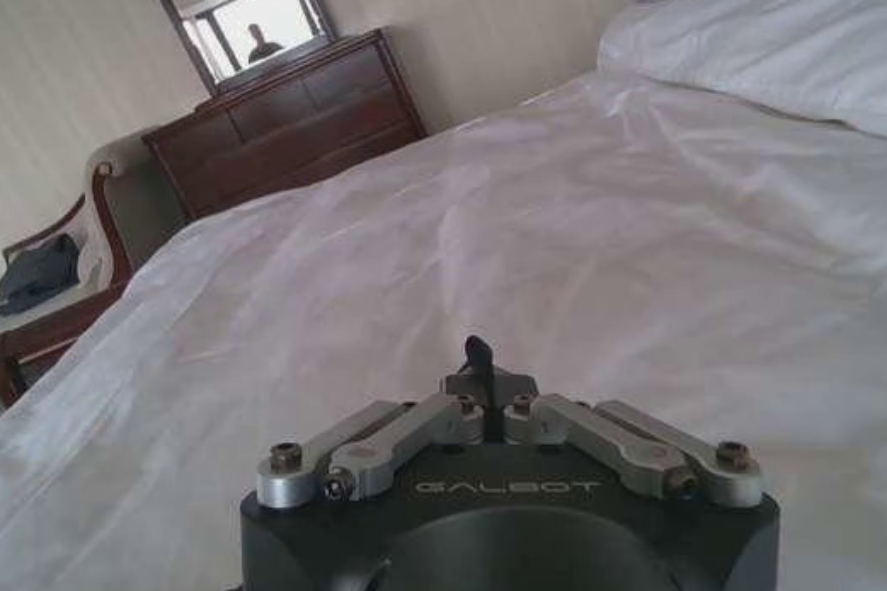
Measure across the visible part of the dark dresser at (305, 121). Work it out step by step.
Physical span ≈ 112.1 cm
Edges: (171, 179), (401, 80)
Apparent span = √((401 − 171)² + (179 − 80)²) = 250 px
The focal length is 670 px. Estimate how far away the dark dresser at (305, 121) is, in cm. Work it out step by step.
Depth = focal length × physical span / apparent span = 670 × 112.1 / 250 = 300.4 cm
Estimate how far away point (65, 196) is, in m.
3.468
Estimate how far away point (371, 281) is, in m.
0.760
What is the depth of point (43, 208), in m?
3.481
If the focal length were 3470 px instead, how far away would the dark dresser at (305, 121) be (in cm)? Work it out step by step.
Depth = focal length × physical span / apparent span = 3470 × 112.1 / 250 = 1555.9 cm
